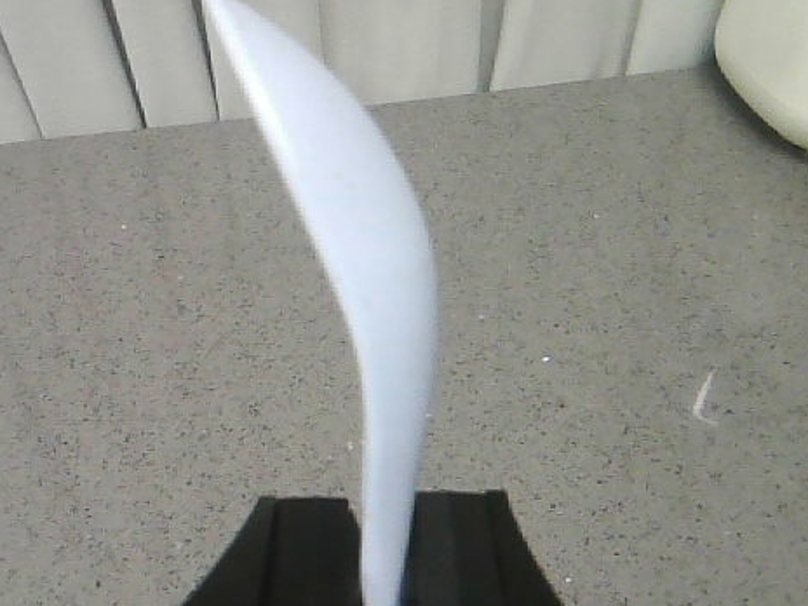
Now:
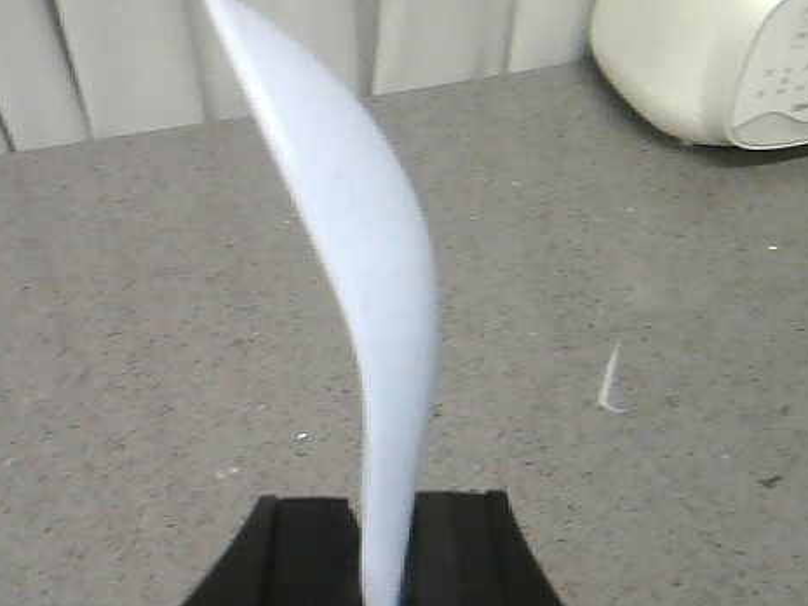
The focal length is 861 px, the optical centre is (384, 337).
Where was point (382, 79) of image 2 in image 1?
[501, 75]
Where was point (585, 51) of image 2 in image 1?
[709, 56]
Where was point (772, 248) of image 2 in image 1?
out of view
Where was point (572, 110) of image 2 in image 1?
[693, 115]
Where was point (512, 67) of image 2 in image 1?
[634, 68]
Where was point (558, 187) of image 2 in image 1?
[680, 190]
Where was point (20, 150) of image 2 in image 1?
[148, 127]
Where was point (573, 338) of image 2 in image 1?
[699, 341]
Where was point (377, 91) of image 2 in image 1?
[495, 87]
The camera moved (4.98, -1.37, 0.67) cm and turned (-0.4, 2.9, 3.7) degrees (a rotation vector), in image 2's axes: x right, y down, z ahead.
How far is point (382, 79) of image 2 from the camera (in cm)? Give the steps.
Same point in image 1: (501, 75)
Lens distortion: small
Corrected for the turn = (501, 75) rotated by (0.4, -2.9, -3.7) degrees = (440, 64)
Parallax in x = 440 − 382 = 58 px
Pixels from centre = 440 − 384 = 56 px
Depth = (focal length × move right − pixels from centre × move ahead) / parallax = (861 × 4.98 − 56 × 0.67) / 58 = (4287.78 − 37.52) / 58 = 4250.26 / 58 = 73.3 cm
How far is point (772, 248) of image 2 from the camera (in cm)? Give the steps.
Same point in image 1: out of view, so can't triangulate
Depth ≈ 60.9 cm
